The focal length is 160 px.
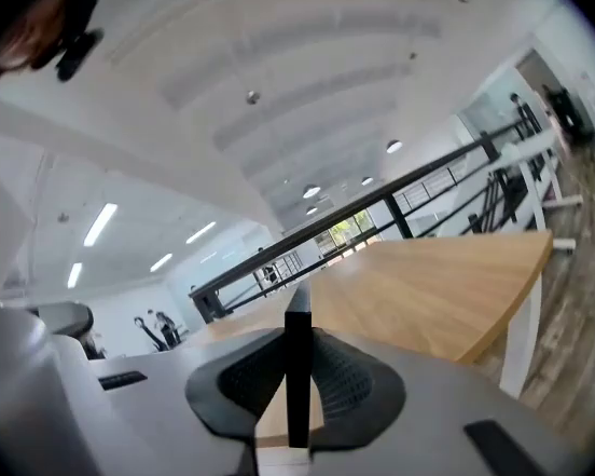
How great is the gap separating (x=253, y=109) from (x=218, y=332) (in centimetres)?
368.1

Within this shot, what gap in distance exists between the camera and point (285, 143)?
13.040 feet

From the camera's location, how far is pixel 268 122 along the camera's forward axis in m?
3.199

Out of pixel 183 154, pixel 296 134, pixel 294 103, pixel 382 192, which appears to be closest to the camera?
pixel 382 192

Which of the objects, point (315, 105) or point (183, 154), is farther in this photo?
point (315, 105)

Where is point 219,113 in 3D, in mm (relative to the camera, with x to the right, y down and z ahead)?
(-1436, -2315, 2464)

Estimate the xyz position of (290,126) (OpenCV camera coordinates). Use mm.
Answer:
(-168, -2698, 3554)

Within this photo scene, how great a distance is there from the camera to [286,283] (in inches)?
39.96

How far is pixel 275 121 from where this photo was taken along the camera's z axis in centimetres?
325.4

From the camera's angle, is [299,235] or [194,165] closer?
[299,235]

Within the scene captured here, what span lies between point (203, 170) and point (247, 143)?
5.818ft

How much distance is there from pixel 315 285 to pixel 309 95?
4.028m

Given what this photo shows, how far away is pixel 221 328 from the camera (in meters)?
0.669

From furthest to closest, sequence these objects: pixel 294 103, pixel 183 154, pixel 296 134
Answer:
pixel 296 134, pixel 294 103, pixel 183 154

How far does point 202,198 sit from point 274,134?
2652mm

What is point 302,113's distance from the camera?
3.336 metres

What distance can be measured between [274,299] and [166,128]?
2.321 metres

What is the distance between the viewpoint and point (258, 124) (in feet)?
10.230

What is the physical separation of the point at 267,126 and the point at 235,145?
83.9 centimetres

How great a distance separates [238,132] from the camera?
306.3 centimetres

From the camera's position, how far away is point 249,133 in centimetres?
323.3

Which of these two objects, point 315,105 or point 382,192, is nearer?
point 382,192

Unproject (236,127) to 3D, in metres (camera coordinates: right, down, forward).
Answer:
(-1.256, -2.299, 2.941)
